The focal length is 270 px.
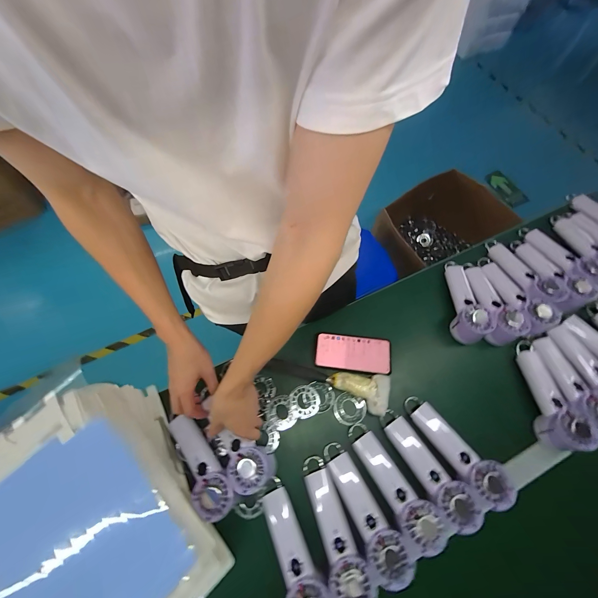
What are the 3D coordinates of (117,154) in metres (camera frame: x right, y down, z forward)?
(-0.137, -0.109, 0.200)

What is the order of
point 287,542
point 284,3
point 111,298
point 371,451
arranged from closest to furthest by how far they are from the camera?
point 284,3 < point 287,542 < point 371,451 < point 111,298

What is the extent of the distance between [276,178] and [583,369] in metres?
0.682

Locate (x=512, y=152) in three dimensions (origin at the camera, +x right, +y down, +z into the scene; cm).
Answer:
(142.0, -97.5, 177.2)

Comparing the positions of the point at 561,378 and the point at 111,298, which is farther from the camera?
the point at 111,298

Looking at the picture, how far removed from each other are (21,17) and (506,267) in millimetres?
792

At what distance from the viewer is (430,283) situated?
25.17 inches

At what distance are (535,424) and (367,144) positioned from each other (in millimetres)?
596

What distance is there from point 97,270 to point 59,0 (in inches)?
102.76

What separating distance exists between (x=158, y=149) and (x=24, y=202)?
216.8cm

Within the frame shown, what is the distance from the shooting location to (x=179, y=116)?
19.0 cm

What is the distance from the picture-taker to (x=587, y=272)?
568 mm

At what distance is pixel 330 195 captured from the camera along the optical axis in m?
0.229

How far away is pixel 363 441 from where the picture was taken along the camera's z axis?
1.585 ft

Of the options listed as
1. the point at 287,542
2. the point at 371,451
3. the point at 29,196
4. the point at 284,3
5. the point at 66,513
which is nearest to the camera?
the point at 284,3

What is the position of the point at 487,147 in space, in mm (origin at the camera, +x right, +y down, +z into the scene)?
(1333, -1070, 1880)

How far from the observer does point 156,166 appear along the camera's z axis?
21.7 cm

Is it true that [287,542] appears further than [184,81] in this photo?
Yes

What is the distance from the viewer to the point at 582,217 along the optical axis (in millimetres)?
671

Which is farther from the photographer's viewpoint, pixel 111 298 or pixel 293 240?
pixel 111 298

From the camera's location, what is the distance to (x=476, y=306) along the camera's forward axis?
559mm

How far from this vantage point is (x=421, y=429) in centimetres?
48.6

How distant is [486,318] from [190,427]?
60.1 centimetres
